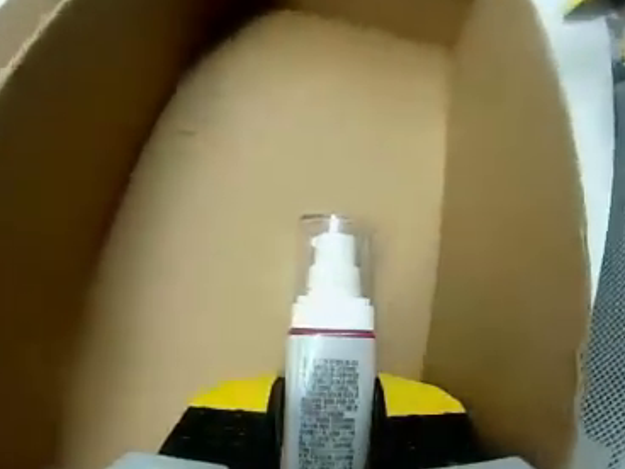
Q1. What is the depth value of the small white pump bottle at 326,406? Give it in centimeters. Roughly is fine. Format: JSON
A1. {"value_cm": 9}

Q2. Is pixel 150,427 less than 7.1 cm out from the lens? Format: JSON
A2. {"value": false}

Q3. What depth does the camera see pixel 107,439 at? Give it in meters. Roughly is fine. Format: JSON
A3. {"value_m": 0.12}

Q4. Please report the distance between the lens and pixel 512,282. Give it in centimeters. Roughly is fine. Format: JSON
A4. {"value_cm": 9}

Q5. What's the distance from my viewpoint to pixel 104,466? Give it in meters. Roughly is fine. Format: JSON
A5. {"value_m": 0.11}

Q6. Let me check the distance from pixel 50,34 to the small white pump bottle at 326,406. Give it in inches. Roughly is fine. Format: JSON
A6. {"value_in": 5}

